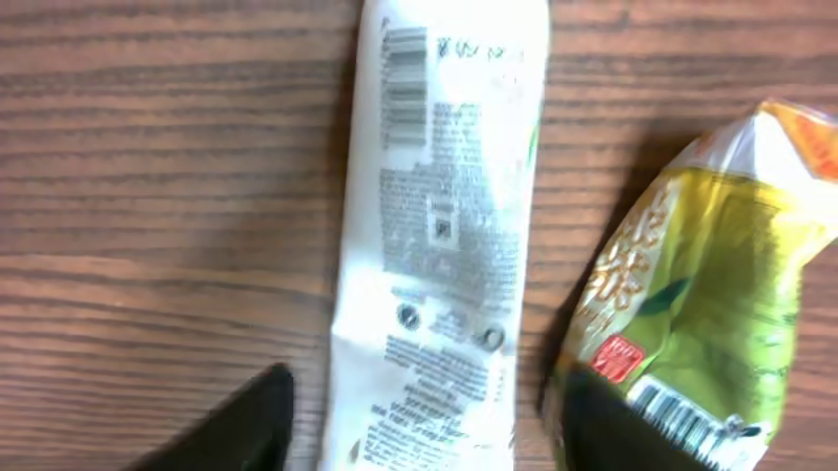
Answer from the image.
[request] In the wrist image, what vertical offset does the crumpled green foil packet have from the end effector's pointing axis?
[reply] Up: 0.2 centimeters
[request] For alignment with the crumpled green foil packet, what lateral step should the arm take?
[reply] Right: 8.0 centimeters
